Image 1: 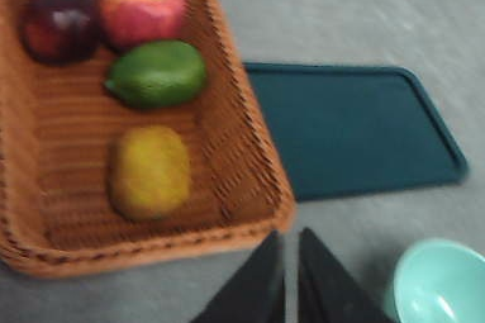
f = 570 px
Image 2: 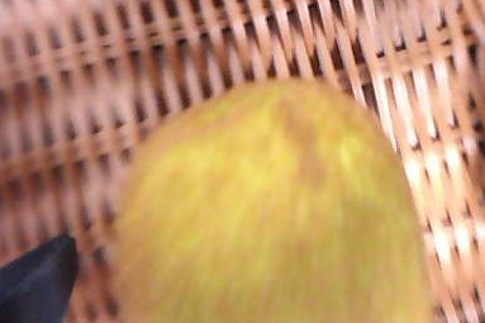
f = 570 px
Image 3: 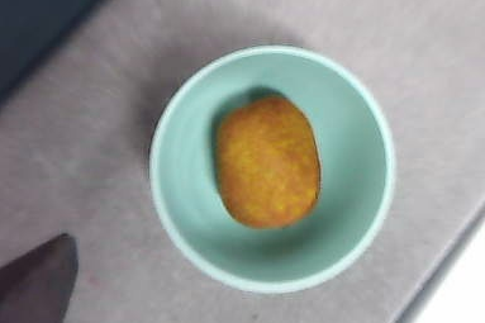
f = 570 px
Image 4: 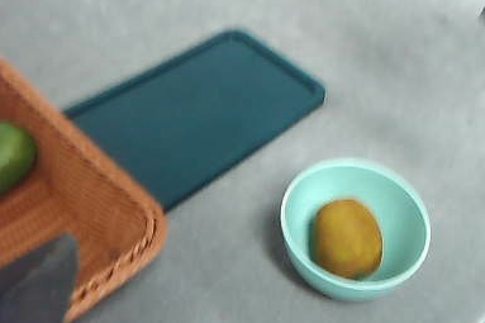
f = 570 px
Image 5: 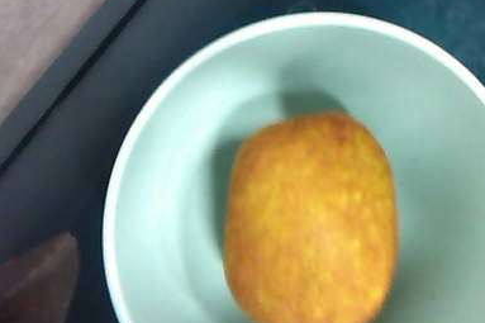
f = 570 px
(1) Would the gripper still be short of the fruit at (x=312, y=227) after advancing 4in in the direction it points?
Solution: no
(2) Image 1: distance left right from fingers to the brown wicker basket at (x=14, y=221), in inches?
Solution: 6 to the left
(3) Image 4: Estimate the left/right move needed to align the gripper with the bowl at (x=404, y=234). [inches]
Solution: 4 to the right
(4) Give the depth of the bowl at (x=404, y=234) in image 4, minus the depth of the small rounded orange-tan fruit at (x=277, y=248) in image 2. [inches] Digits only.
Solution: 15
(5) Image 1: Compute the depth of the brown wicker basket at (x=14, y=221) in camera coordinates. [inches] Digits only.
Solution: 13
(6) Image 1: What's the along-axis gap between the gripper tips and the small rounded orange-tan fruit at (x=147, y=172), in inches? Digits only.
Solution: 10
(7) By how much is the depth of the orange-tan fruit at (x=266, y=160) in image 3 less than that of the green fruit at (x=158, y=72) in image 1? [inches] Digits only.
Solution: 6
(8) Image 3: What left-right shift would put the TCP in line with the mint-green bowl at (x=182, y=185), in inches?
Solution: 2 to the left
